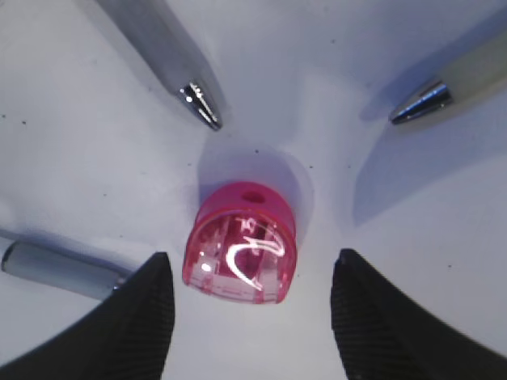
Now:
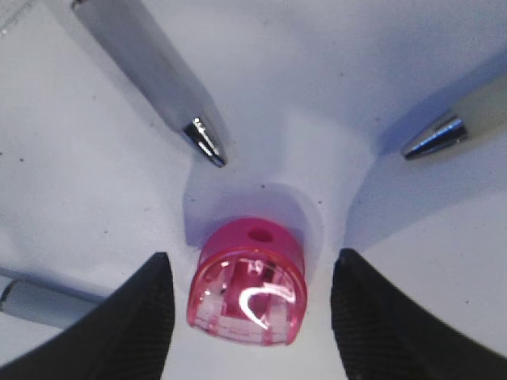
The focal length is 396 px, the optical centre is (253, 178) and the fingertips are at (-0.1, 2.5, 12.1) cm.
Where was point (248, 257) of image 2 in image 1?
[241, 217]
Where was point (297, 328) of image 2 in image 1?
[287, 287]
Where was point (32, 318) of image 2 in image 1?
[34, 278]
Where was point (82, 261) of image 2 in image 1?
[81, 224]
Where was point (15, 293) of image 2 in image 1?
[17, 255]
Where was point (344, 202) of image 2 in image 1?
[335, 167]
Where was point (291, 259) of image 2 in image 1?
[283, 220]
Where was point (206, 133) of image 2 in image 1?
[204, 99]
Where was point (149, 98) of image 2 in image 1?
[149, 61]
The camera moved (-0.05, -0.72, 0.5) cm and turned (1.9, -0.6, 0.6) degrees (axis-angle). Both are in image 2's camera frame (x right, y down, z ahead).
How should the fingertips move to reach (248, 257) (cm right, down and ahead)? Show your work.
Match in image 1: (241, 217)
Lens distortion: small
Without the rotation = (241, 217) rotated by (-1.9, 0.6, -0.6) degrees = (246, 230)
Parallax in y = 230 − 257 = -27 px
Pixels from centre = 230 − 178 = 52 px
Depth = (focal length × move down − pixels from centre × move ahead) / parallax = (396 × (-0.72) − 52 × 0.5) / (-27) = (-285.12 − 26) / (-27) = -311.12 / (-27) = 11.5 cm
Right of the camera = (x − centre x) × depth / focal length = (248 − 253) × 11.5 / 396 = -0.1 cm
Down from the camera = (y − centre y) × depth / focal length = (257 − 178) × 11.5 / 396 = 2.3 cm
Offset = (right, down, depth) − fingertips = (-0.1, 2.3, 11.5) − (-0.1, 2.5, 12.1) = (0.0, -0.2, -0.6) cm
Would closing now pinch that exact spot? yes
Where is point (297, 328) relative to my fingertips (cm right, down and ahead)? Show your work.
Match in image 1: (287, 287)
Lens distortion: small
Without the rotation = (287, 287) rotated by (-1.9, 0.6, -0.6) degrees = (293, 301)
Parallax in y = 301 − 328 = -27 px
Pixels from centre = 301 − 178 = 123 px
Depth = (focal length × move down − pixels from centre × move ahead) / parallax = (396 × (-0.72) − 123 × 0.5) / (-27) = (-285.12 − 61.5) / (-27) = -346.62 / (-27) = 12.8 cm
Right of the camera = (x − centre x) × depth / focal length = (297 − 253) × 12.8 / 396 = 1.4 cm
Down from the camera = (y − centre y) × depth / focal length = (328 − 178) × 12.8 / 396 = 4.8 cm
Offset = (right, down, depth) − fingertips = (1.4, 4.8, 12.8) − (-0.1, 2.5, 12.1) = (1.5, 2.3, 0.7) cm
Would closing now pinch that exact spot? no
